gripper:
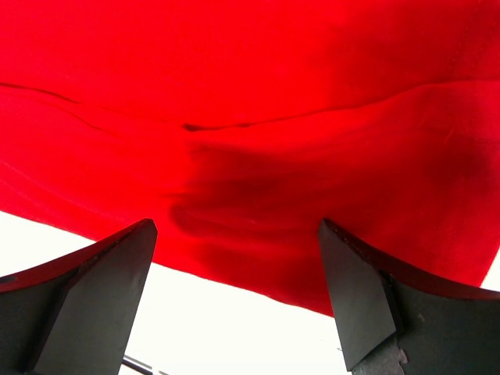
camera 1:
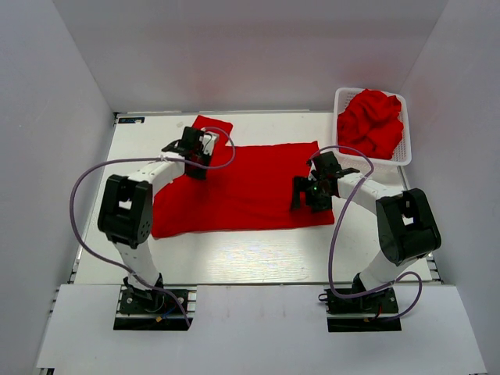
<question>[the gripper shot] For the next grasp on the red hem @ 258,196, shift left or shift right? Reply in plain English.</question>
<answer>Looks like right.</answer>
